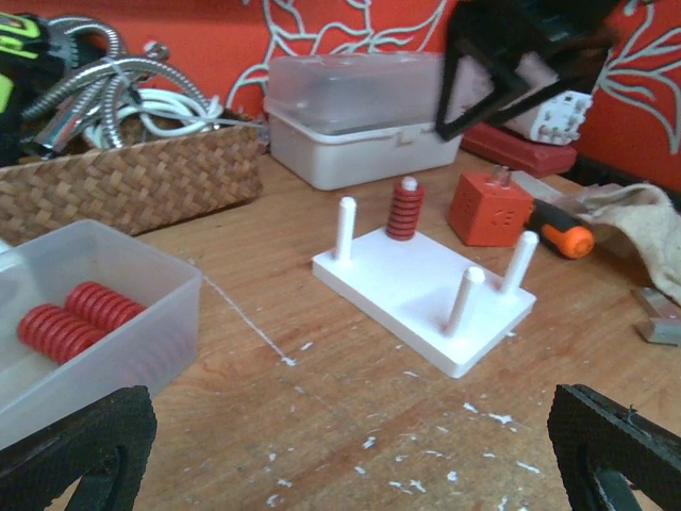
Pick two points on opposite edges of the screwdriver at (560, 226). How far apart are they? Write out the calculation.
Physical span ≈ 3.9 cm
Opposite edges: (547, 245), (570, 215)
Span in the image = √((570 − 547)² + (245 − 215)²) = 38 px
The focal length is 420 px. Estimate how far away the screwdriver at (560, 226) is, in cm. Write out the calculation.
Depth = focal length × physical span ÷ span in the image = 420 × 3.9 ÷ 38 = 43.1 cm
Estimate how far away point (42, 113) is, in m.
0.36
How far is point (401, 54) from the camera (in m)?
0.58
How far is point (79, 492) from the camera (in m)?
0.08
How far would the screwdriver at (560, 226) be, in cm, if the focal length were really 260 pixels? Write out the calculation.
Depth = focal length × physical span ÷ span in the image = 260 × 3.9 ÷ 38 = 26.7 cm
